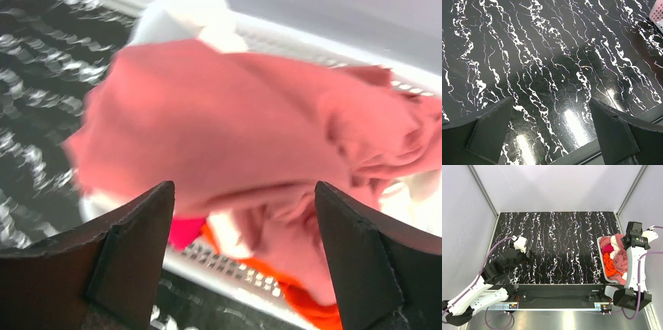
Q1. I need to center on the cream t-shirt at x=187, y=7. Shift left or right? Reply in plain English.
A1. Left for the cream t-shirt at x=187, y=7.

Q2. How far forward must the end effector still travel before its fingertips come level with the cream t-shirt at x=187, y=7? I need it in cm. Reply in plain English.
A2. About 21.0 cm along the axis.

